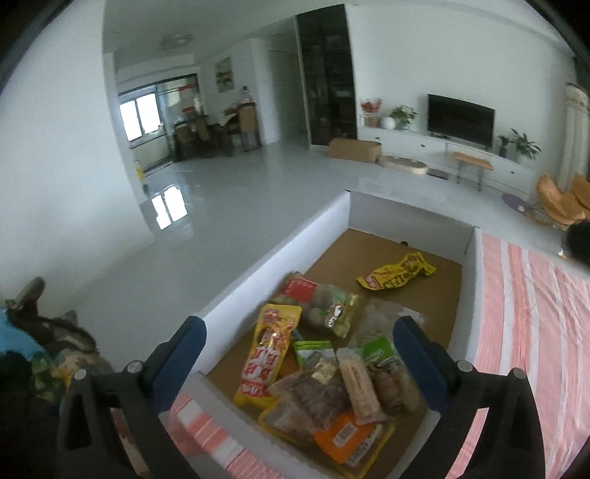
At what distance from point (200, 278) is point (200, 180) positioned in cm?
188.9

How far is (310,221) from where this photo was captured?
0.39 m

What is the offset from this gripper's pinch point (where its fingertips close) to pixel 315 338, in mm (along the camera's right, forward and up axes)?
(27, 178, -87)

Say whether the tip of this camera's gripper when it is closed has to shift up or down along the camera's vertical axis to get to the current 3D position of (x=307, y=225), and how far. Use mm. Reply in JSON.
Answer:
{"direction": "up", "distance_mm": 83}

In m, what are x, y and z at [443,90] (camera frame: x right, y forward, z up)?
(1.615, 1.626, 1.796)

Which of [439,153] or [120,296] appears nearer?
[120,296]

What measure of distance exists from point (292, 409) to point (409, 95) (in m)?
2.95

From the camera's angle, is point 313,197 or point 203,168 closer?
point 313,197

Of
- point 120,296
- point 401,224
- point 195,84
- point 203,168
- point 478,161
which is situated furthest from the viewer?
point 195,84

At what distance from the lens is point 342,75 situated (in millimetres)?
2173

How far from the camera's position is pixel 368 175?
82.56 inches

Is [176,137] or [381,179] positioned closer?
[381,179]

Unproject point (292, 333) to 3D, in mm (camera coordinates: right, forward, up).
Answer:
(-7, 307, -112)

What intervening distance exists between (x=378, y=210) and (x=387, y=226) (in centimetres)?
3.7

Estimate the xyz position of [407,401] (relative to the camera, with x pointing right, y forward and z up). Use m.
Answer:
(0.122, 0.191, -0.164)

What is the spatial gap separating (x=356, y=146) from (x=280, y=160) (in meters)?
1.02

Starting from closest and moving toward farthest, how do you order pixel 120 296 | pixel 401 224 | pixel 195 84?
pixel 401 224, pixel 120 296, pixel 195 84

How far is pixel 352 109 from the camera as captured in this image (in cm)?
240.6

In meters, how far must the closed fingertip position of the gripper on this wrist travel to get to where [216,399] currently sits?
0.13

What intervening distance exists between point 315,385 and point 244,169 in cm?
287.9

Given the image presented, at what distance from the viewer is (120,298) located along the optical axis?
121.1 cm

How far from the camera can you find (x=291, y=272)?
1.249ft

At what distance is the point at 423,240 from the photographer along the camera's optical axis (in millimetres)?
411

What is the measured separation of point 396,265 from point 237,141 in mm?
4054

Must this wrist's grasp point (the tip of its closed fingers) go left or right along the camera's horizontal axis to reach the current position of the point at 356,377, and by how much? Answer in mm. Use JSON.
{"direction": "right", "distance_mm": 64}

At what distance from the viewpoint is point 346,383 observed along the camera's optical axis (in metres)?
0.21

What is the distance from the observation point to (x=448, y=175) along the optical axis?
6.458ft
